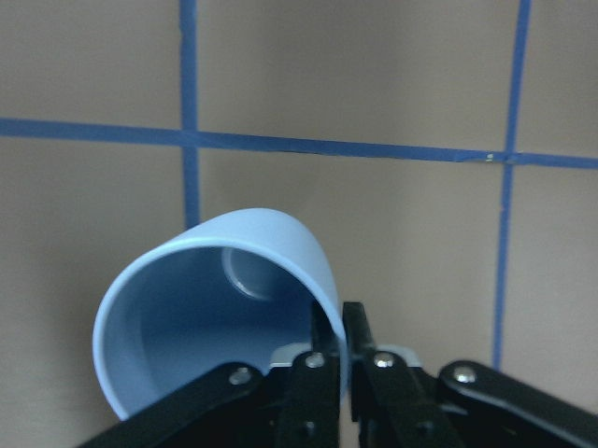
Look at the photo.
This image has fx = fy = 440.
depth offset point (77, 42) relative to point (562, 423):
6.1 inches
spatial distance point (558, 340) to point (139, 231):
14.0 inches
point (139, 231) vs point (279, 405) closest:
point (279, 405)
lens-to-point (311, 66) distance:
11.2 inches
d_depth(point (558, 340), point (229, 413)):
11.0 inches
